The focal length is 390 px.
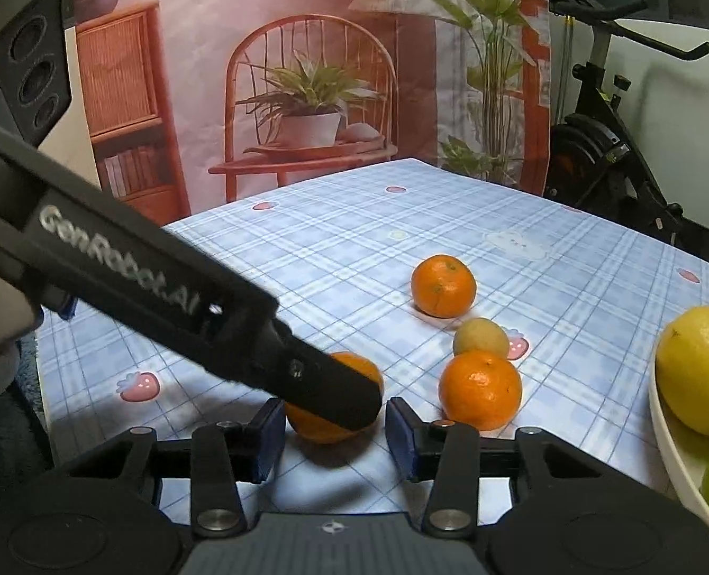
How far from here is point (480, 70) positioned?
2.931 feet

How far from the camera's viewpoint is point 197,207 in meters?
0.879

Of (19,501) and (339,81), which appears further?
(339,81)

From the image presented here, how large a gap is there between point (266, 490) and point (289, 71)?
0.875m

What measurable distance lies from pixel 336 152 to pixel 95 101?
1.940 feet

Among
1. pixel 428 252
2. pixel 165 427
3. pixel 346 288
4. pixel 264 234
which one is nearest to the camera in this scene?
pixel 165 427

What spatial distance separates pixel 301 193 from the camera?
469 millimetres

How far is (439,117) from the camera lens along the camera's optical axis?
0.937 meters

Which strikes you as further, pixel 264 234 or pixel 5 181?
pixel 264 234

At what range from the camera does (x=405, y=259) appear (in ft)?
0.994

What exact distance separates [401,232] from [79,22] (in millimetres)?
872

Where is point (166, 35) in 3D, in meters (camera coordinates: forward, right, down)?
(0.660, -0.395, -0.559)

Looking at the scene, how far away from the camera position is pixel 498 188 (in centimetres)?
48.4

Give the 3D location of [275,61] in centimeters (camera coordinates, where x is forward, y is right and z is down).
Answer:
(76.9, -16.8, -51.0)

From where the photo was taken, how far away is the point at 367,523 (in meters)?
0.056

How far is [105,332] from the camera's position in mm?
229

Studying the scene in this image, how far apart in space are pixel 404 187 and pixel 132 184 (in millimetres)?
664

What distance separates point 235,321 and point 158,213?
910 mm

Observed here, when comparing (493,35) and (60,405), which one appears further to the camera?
(493,35)

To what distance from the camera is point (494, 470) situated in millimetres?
87

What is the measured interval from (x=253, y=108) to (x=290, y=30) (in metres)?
0.204

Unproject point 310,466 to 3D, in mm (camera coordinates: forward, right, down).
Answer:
(145, -17, 71)

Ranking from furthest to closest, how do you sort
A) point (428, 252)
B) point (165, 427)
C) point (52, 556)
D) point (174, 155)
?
point (174, 155) > point (428, 252) > point (165, 427) > point (52, 556)
